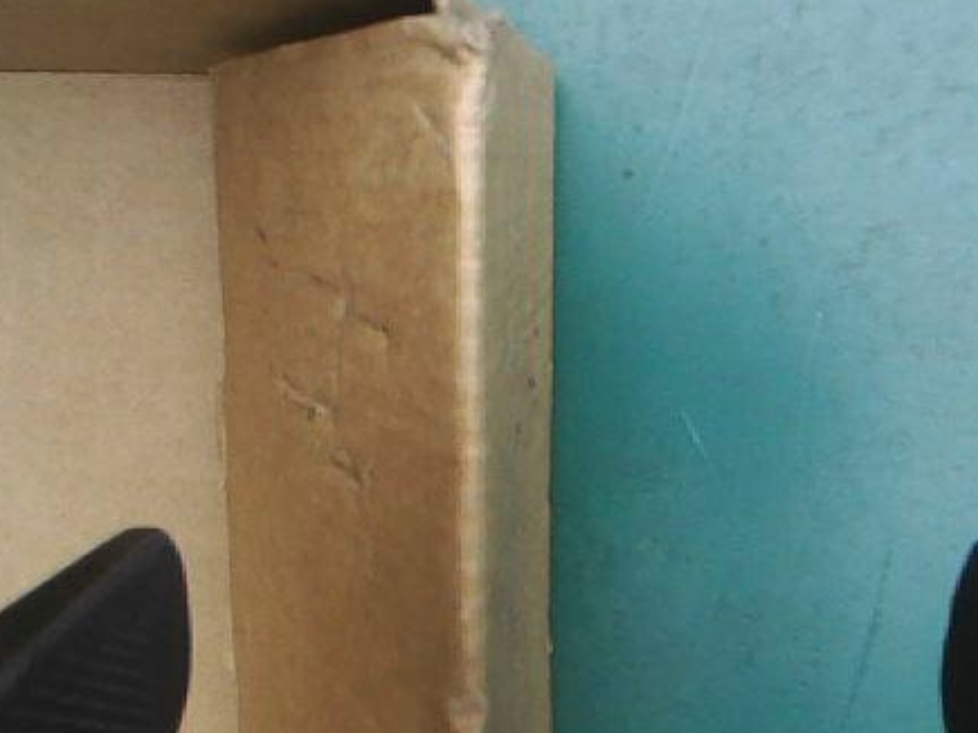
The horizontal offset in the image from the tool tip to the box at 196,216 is 7.7 cm to the left.
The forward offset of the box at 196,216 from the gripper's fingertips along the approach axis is 12.4 cm.
